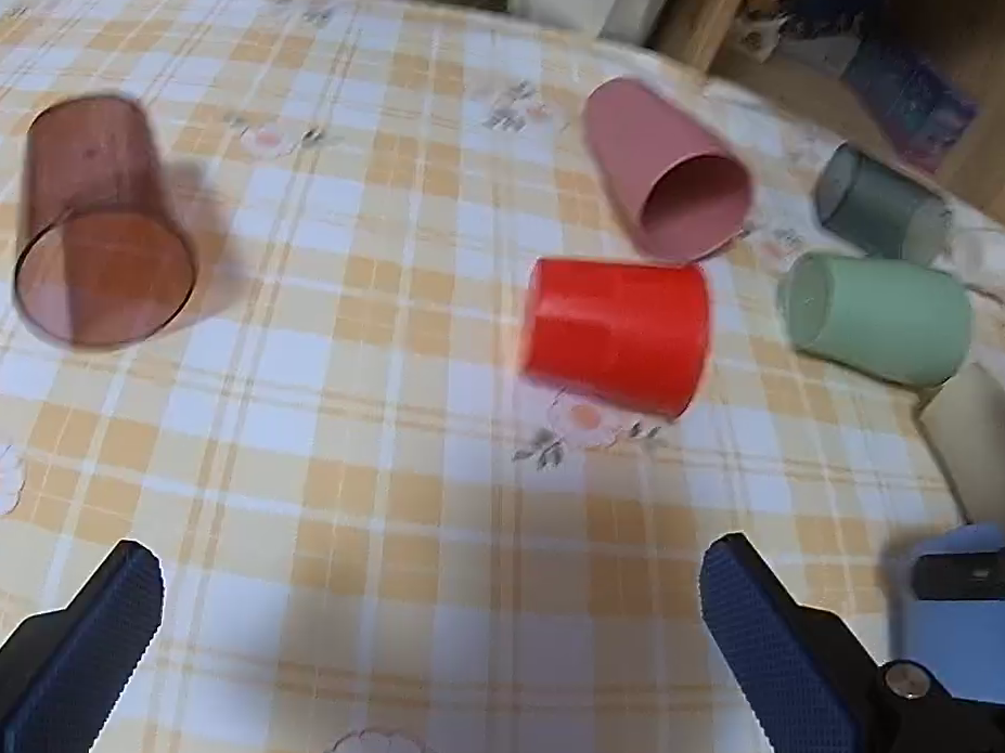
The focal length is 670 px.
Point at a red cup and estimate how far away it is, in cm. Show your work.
Location: (621, 332)
Edges: (523, 324), (708, 344)
Apparent size = sqrt((708 - 523)^2 + (344 - 324)^2) = 186 px
Real size ≈ 7.1 cm
Depth = focal length * real size / apparent size = 670 * 7.1 / 186 = 25.6 cm
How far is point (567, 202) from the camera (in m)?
0.362
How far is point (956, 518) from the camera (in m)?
0.283
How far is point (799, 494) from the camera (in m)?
0.271
